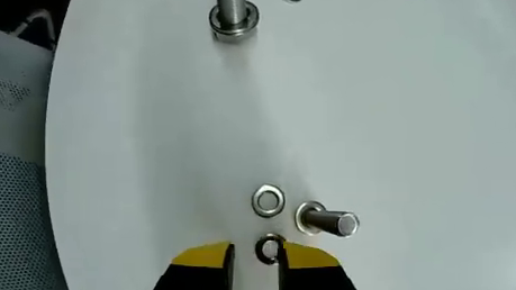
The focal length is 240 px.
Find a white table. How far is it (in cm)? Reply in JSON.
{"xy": [409, 96], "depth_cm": 15.3}
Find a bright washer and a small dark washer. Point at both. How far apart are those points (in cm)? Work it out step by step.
Bright washer: at (266, 200), depth ≈ 13.7 cm
Small dark washer: at (268, 250), depth ≈ 12.9 cm
Gap in the image plane ≈ 2.9 cm
Depth gap = 13.7 − 12.9 = 0.8 cm
Straight-line distance = √(gap in the image plane² + depth gap²) = √(2.9² + 0.8²) = 3.0 cm
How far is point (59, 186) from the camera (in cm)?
14.5
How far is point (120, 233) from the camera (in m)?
0.134
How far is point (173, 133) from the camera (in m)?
0.152
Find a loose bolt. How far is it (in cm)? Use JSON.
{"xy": [325, 220], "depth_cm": 9.0}
